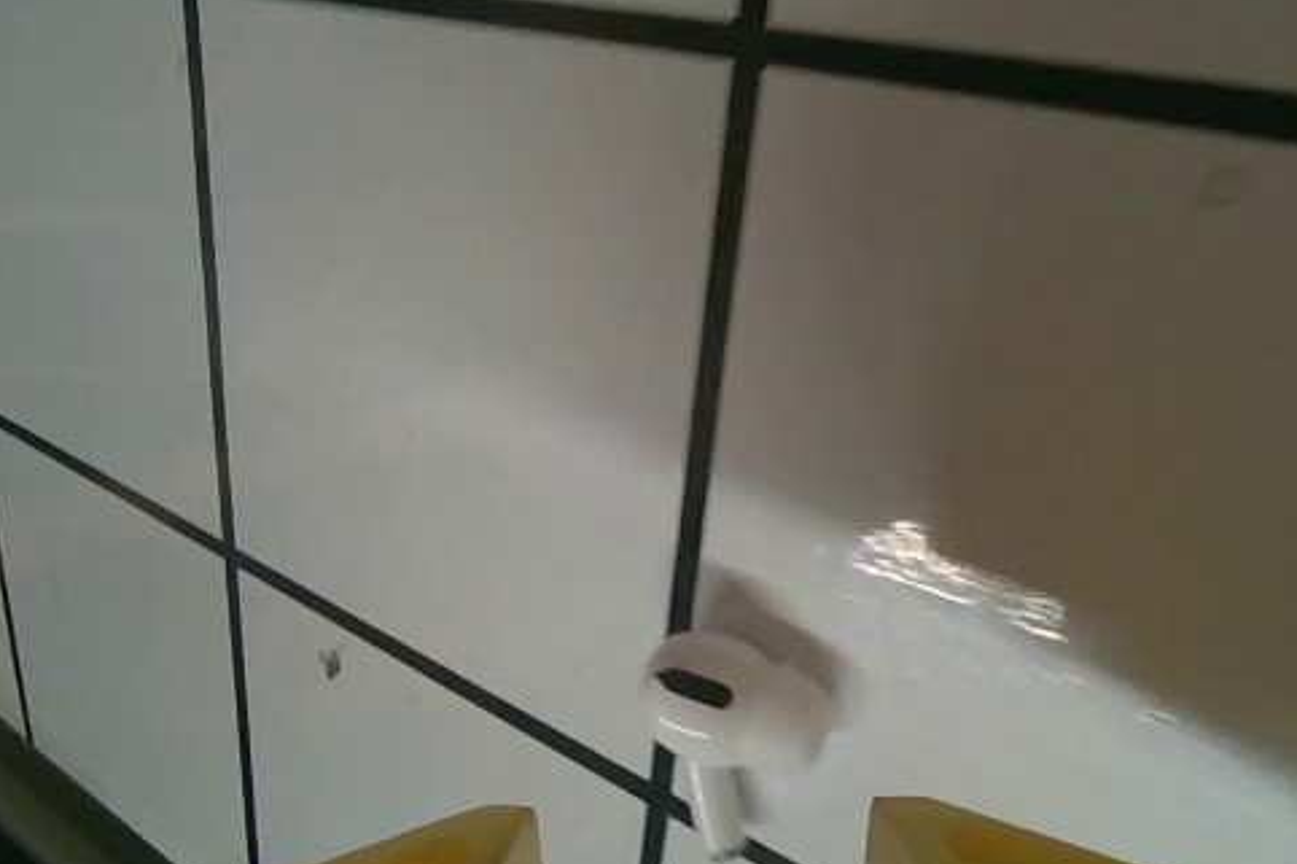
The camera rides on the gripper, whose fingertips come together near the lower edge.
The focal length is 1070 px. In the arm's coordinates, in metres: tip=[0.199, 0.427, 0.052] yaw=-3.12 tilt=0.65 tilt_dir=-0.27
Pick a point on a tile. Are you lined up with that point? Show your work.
Tile: pixel (367, 749)
Going straight down, the gripper lands at: (892, 684)
Error right in the picture ≈ -0.100 m
Error up in the picture ≈ -0.042 m
Picture right, in the arm's axes = (cos(yaw), sin(yaw)) = (cos(-3.12), sin(-3.12)) = (-1.000, -0.022)
Picture up, in the arm's axes = (-sin(yaw), cos(yaw)) = (0.022, -1.000)
Move = error right × picture right + error up × picture up = -0.100 × (-1.000, -0.022) + (-0.042) × (0.022, -1.000) = (0.099, 0.044) m
New position = tip + move = (0.199, 0.427) + (0.099, 0.044) = (0.298, 0.471) m
Length of the move = √(0.099² + 0.044²) = 0.108 m
Lined up (within 0.02 m)? 0.108 ≥ 0.02, so no
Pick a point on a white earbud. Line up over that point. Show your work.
White earbud: pixel (725, 706)
Going straight down, the gripper lands at: (892, 684)
Error right in the picture ≈ -0.016 m
Error up in the picture ≈ -0.003 m
Picture right, in the arm's axes = (cos(yaw), sin(yaw)) = (cos(-3.12), sin(-3.12)) = (-1.000, -0.022)
Picture up, in the arm's axes = (-sin(yaw), cos(yaw)) = (0.022, -1.000)
Move = error right × picture right + error up × picture up = -0.016 × (-1.000, -0.022) + (-0.003) × (0.022, -1.000) = (0.016, 0.003) m
New position = tip + move = (0.199, 0.427) + (0.016, 0.003) = (0.215, 0.430) m
Length of the move = √(0.016² + 0.003²) = 0.016 m
Lined up before the move (within 0.02 m)? 0.016 < 0.02, so yes
